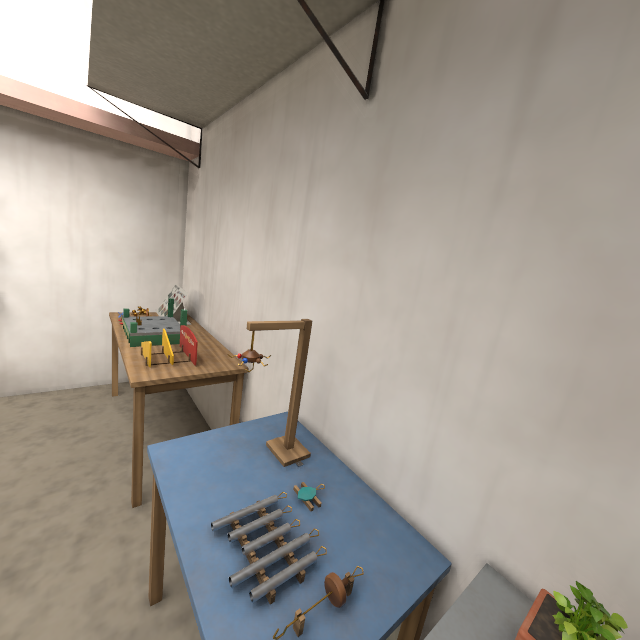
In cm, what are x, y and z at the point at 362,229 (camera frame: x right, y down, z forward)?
(15.1, -32.1, 105.8)

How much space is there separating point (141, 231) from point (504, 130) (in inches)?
110.10

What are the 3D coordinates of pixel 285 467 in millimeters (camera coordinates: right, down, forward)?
(-124, 530, 1071)

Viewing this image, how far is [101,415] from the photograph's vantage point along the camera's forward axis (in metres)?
2.312

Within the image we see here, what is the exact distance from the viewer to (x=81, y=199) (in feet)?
7.640

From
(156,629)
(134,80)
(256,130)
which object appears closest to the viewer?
(156,629)

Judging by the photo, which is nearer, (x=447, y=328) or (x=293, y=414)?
(x=447, y=328)

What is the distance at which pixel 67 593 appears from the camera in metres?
1.189

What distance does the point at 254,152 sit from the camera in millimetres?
1697

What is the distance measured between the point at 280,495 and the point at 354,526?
24.3cm

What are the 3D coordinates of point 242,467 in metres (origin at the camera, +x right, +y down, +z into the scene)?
(-0.270, 0.514, 1.039)

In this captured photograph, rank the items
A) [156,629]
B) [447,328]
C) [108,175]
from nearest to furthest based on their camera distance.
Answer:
[447,328] → [156,629] → [108,175]

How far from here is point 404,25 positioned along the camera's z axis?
35.83 inches

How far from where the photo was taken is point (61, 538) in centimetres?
138.8

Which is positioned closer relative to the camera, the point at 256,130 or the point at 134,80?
the point at 256,130

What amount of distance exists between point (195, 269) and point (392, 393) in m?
2.210

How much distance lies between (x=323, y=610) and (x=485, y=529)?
433mm

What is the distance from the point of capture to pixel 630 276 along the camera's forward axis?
0.544 m

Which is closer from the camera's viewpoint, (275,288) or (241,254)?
(275,288)

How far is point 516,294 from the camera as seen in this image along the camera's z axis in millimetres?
687

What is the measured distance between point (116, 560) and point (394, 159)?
6.545ft

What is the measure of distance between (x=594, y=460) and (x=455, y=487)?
332 millimetres

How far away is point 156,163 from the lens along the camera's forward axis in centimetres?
256.1
